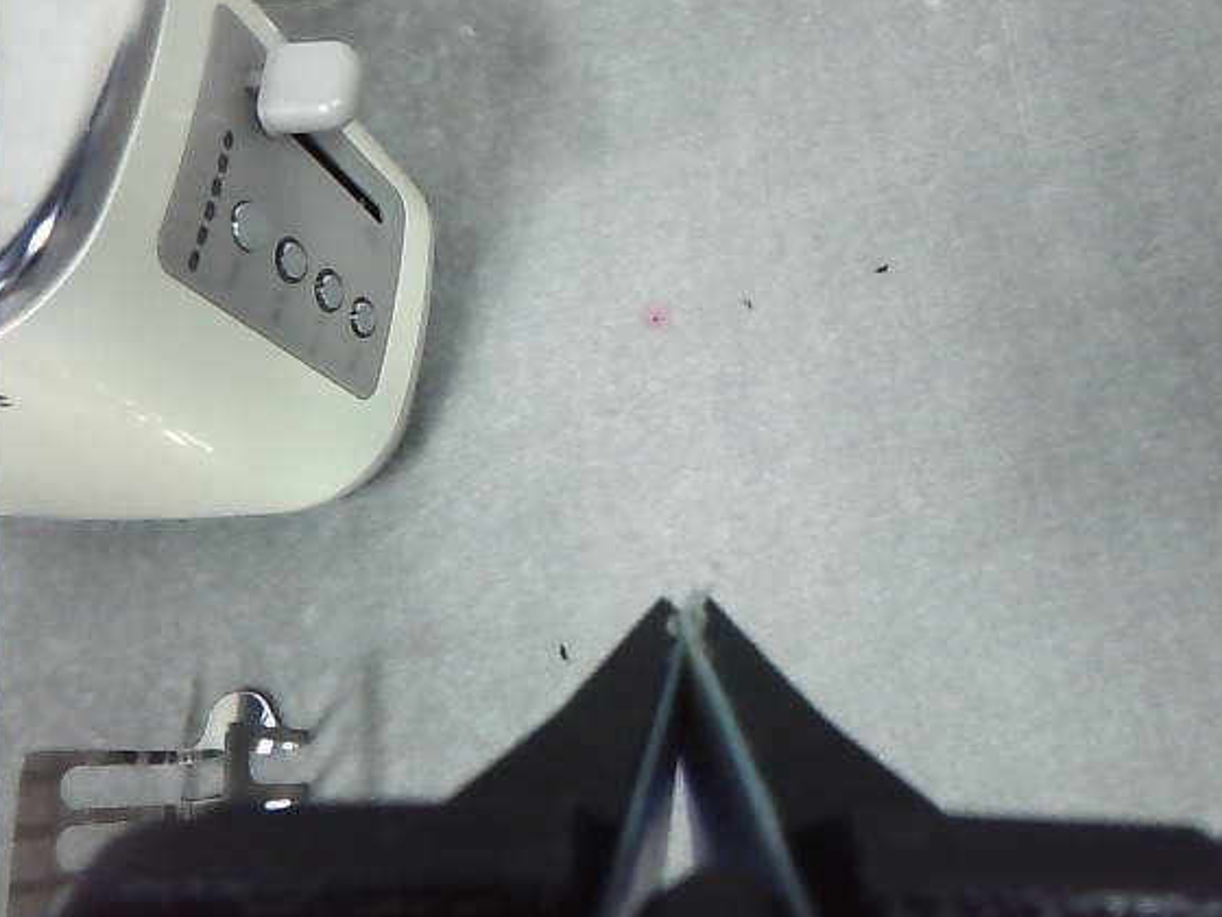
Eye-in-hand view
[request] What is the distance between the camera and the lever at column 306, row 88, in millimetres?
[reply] 277mm
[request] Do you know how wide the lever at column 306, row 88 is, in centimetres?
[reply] 2.9cm
